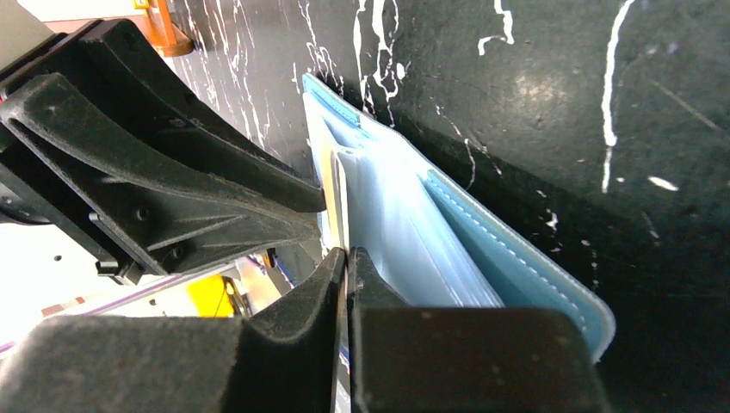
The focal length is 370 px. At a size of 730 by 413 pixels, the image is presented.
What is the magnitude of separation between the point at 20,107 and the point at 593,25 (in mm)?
158

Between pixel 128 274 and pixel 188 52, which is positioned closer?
pixel 128 274

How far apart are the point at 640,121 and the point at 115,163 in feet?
0.516

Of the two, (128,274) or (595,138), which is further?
(128,274)

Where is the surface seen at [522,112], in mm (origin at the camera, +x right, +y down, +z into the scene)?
(37, -23, 88)

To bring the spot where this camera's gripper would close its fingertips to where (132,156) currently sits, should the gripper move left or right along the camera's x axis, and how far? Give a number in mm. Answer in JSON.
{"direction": "left", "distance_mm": 81}

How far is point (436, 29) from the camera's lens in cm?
10.2

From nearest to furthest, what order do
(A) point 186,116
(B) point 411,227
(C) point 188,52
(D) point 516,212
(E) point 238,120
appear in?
(D) point 516,212
(B) point 411,227
(A) point 186,116
(E) point 238,120
(C) point 188,52

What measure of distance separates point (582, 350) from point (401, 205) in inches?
3.78

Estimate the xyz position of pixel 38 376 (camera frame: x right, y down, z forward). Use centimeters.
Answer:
(-2.6, 1.3, 3.0)

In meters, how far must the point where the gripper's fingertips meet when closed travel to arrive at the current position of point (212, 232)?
0.076

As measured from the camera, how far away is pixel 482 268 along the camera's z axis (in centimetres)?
10.4

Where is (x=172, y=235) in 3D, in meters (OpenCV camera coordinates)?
(-0.089, 0.012, 0.171)

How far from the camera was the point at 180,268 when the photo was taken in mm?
186

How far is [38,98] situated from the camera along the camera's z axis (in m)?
0.120

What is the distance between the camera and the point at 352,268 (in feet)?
0.383

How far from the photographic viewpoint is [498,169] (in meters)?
0.099

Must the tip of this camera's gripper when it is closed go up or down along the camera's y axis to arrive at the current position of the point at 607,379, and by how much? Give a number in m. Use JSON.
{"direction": "down", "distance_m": 0.024}

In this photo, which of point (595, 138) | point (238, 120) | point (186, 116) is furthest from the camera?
point (238, 120)

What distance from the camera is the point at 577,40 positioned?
0.072 metres

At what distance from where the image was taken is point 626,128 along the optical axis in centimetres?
7.0

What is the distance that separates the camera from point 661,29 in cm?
6.1

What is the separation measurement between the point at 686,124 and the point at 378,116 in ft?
0.312

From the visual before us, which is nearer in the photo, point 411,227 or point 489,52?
point 489,52

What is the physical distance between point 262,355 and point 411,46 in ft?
0.334

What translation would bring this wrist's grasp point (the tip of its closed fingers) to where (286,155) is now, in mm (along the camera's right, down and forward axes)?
(-46, -55, 102)
